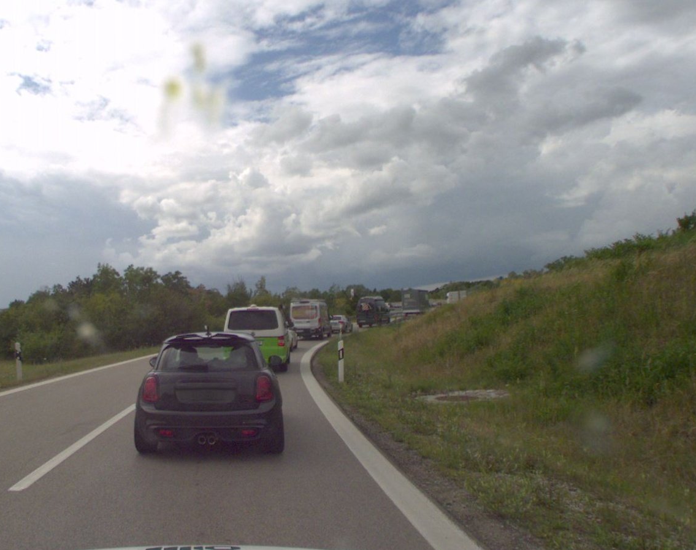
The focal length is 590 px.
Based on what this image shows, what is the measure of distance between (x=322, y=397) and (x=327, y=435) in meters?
4.08

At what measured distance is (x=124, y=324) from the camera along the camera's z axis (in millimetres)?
39400

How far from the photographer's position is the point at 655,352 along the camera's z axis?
10.7m

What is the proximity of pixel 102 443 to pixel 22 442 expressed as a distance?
1.13m

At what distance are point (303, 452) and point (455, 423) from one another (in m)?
2.44

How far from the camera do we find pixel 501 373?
44.9 ft

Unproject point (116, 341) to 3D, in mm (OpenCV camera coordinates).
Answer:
(-15659, 4358, 37593)

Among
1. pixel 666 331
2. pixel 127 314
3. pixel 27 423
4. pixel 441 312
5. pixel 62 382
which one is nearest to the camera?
pixel 27 423

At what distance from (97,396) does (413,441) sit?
7042 millimetres

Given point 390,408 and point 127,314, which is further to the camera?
point 127,314

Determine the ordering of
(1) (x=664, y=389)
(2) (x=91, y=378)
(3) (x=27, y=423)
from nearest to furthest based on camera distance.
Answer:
(3) (x=27, y=423) < (1) (x=664, y=389) < (2) (x=91, y=378)

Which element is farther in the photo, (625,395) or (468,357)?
(468,357)

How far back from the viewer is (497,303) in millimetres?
23460

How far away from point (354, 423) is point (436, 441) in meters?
1.96

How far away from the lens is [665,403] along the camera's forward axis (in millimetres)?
9551

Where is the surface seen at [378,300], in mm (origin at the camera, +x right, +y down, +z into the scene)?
(2043, 2400, 58875)

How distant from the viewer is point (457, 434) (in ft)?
26.6

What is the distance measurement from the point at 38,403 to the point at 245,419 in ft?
20.7

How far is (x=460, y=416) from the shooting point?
32.1 ft

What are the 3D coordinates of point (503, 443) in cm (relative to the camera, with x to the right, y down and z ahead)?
(164, 191, 743)

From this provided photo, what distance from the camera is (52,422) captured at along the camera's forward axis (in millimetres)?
8262

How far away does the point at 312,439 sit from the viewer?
24.9 feet

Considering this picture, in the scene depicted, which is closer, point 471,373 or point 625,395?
point 625,395
